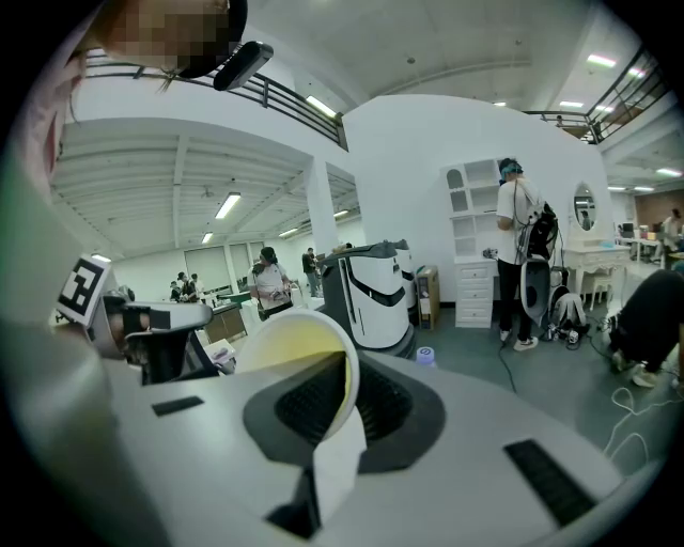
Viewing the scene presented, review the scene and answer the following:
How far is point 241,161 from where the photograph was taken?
1715 mm

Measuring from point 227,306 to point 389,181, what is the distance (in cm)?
367.0

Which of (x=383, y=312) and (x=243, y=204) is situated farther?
(x=243, y=204)

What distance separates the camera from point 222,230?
417.9cm

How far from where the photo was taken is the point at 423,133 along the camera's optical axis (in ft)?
5.678

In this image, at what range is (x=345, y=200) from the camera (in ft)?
13.531

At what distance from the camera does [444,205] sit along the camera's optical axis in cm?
183.0

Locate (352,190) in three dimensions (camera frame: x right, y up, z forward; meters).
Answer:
(0.073, 2.112, 3.938)

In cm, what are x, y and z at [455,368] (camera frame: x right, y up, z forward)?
(84.9, -77.4, 102.9)

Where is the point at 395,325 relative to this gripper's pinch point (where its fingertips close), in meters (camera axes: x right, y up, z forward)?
(0.381, -0.381, 1.119)

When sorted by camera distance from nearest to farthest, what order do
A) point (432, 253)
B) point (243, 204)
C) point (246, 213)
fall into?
point (432, 253), point (243, 204), point (246, 213)

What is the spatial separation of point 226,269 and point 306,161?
15.877 feet

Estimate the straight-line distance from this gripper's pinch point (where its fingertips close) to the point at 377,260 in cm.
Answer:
109.7

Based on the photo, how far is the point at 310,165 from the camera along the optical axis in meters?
1.846

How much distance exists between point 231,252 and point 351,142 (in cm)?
489.5

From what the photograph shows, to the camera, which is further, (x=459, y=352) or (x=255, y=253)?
(x=255, y=253)

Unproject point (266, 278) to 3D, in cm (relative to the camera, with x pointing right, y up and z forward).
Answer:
(-103.1, -8.7, 187.0)

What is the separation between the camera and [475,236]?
1.570 meters

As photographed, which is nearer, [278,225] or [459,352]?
[459,352]

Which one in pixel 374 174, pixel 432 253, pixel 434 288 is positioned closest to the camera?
pixel 434 288

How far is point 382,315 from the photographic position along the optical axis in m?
1.182

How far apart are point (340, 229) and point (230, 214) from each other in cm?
344.9

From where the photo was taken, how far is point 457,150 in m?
1.555

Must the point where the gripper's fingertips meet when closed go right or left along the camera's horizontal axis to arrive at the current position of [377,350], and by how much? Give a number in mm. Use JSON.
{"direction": "right", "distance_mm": 235}

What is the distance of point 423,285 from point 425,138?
2.041 meters

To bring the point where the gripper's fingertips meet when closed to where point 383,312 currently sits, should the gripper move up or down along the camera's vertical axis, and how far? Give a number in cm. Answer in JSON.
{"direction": "down", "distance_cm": 26.0}

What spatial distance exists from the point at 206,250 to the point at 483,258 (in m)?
6.791
